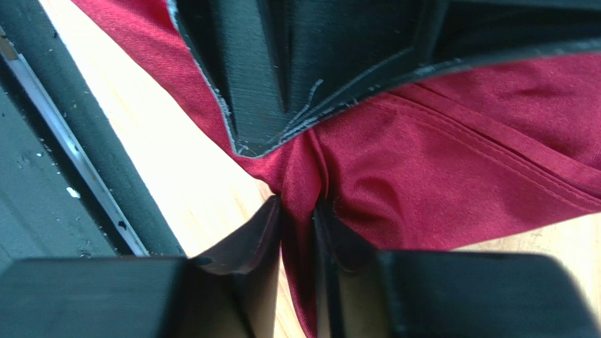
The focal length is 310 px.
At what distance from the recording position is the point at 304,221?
0.458 feet

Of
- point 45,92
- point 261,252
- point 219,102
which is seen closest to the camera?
point 261,252

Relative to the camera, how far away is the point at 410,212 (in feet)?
0.49

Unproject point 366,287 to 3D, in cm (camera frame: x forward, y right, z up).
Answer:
(3.8, 0.8, -1.5)

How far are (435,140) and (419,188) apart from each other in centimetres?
2.4

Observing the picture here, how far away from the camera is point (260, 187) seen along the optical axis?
157 millimetres

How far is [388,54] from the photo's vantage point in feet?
0.26

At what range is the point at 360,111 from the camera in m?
0.13

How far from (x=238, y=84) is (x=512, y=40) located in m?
0.07

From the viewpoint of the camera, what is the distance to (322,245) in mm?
89

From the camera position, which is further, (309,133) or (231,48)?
(309,133)

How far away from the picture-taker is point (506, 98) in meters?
0.13

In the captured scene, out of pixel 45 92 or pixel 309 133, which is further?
pixel 45 92

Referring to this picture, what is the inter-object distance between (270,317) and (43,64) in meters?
0.17

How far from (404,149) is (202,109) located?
0.09m

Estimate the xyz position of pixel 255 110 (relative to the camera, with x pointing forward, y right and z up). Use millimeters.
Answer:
(108, -16, 21)

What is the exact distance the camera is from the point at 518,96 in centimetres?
12.8

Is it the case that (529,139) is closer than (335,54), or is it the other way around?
(335,54)

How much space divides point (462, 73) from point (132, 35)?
0.14 metres

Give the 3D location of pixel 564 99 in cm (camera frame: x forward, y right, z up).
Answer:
(12.8, 11.1, 2.9)

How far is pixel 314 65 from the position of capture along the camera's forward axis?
88 mm

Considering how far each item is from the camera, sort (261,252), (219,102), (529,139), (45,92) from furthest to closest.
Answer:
(45,92) > (529,139) > (219,102) > (261,252)

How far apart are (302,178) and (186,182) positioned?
2.52 inches
